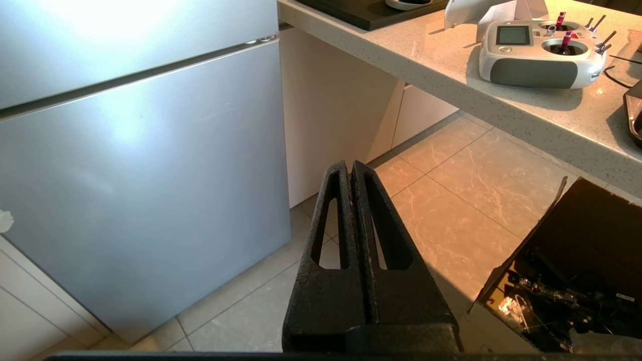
Query: What's the z-distance of pixel (28, 308) from the camera?
Result: 77.3 centimeters
Query: What's the z-distance of pixel (187, 293) from the camera?
Result: 100.1 centimeters
Query: What's the z-distance of pixel (276, 166) from the camera?
Result: 94.3 centimeters
Query: What's the z-distance of pixel (554, 229) from the camera?
Result: 106.1 centimeters
Query: What's the z-distance of pixel (174, 51) from the camera?
Result: 58.8 centimeters
Query: What's the z-distance of pixel (294, 144) from the camera?
Result: 104.6 centimeters
Query: From the viewpoint of this shot, is pixel (588, 295) under 200 centimeters away? Yes or no?
Result: yes
